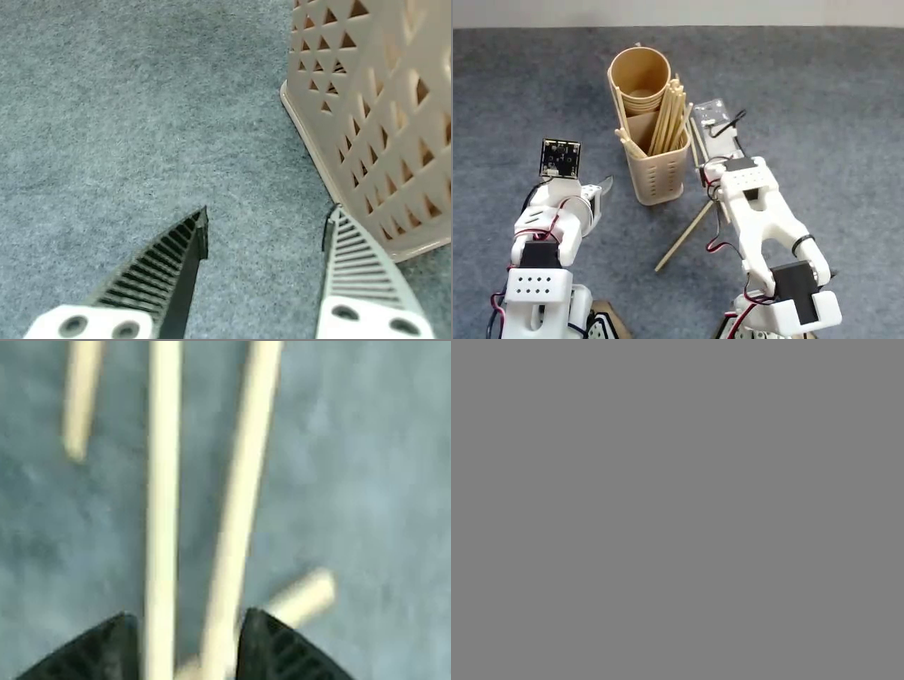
- the loose chopstick seen at (301, 597) range from camera: 14.3 cm.
- the surface at (60, 588) depth from viewpoint: 14.0 cm.
- viewer distance to the surface at (294, 379): 14.2 cm.
- point-to-point distance the surface at (60, 588)–the loose chopstick seen at (301, 597): 5.0 cm.
- the surface at (195, 537) depth from viewpoint: 14.3 cm.
- Distance (the surface at (195, 537), the surface at (280, 375)): 3.8 cm.
- the surface at (280, 375) distance to camera: 14.1 cm.
- the surface at (316, 559) camera range: 14.6 cm.
